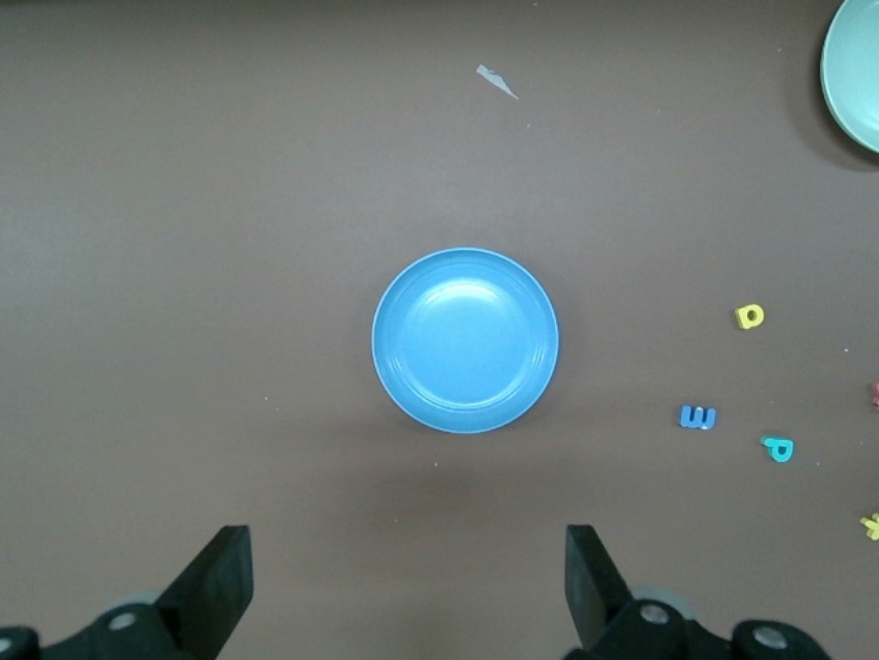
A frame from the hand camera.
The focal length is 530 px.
> If I'm looking through this camera, how far away is the blue plate? Reply in plain English.
I'd estimate 0.583 metres.
> I'm wondering whether the blue plate is less wide than 0.1 metres. Reply YES or NO.
NO.
